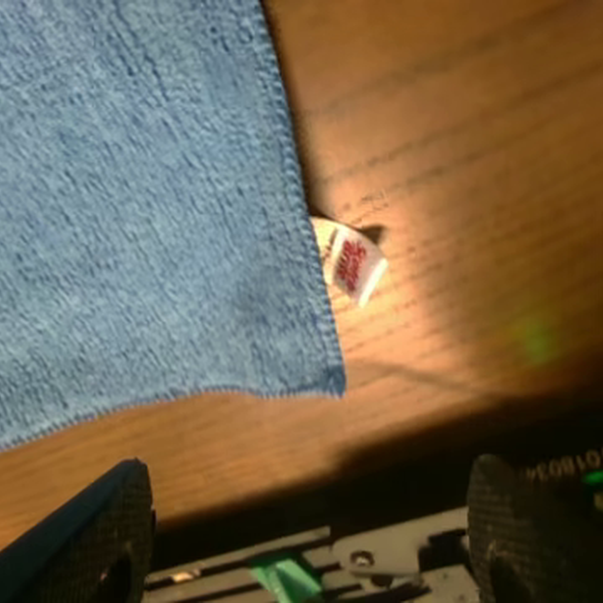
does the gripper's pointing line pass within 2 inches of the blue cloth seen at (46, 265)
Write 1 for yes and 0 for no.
0
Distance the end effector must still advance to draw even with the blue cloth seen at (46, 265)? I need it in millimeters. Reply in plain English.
Looking down the gripper's axis, the fingertips are behind the blue cloth seen at (46, 265) by 85 millimeters.
